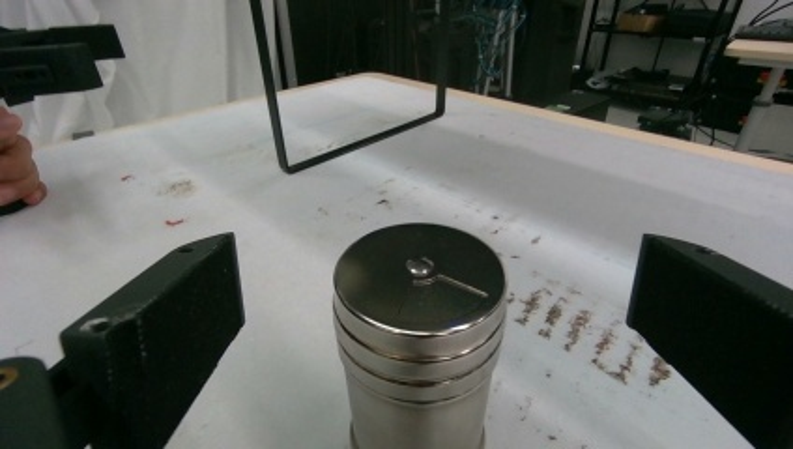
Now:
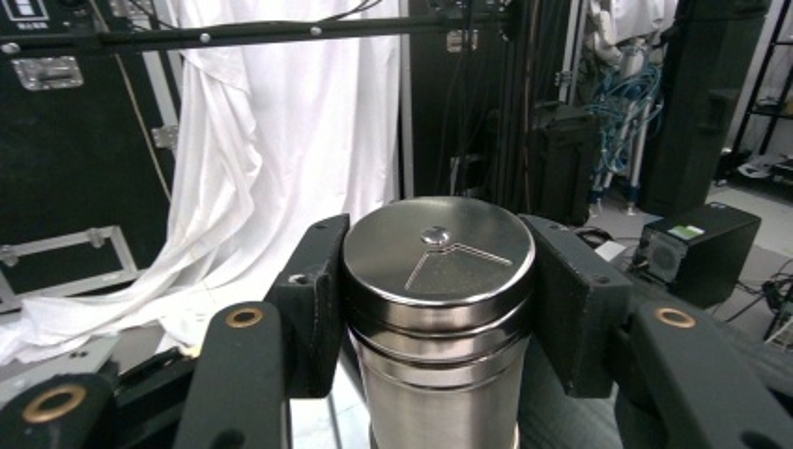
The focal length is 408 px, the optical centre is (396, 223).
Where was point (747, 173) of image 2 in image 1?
[592, 85]
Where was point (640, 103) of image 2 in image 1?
[507, 13]
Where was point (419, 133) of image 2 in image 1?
[300, 43]
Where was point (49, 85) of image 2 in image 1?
out of view
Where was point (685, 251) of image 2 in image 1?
hidden
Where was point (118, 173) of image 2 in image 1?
out of view
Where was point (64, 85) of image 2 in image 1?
out of view
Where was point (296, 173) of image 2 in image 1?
[162, 83]
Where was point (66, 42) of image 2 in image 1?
out of view
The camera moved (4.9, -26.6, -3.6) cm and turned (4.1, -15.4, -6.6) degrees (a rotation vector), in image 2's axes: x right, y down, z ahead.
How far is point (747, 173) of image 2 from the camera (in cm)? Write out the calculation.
Match in image 1: (592, 85)
Lens distortion: small
With the camera's turn undone = (592, 85) rotated by (-4.1, 15.4, 6.6) degrees = (761, 127)
Disparity in y = 127 − 173 = -46 px
Pixels from centre = 127 − 223 = -96 px
Depth = (focal length × move down − pixels from centre × move ahead) / disparity = (408 × (-26.6) − (-96) × (-3.6)) / (-46) = (-10852.8 − 345.6) / (-46) = -11198.4 / (-46) = 243.4 cm
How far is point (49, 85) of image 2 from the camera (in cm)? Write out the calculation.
Match in image 1: out of view, so can't triangulate
Estimated depth ≈ 134.7 cm
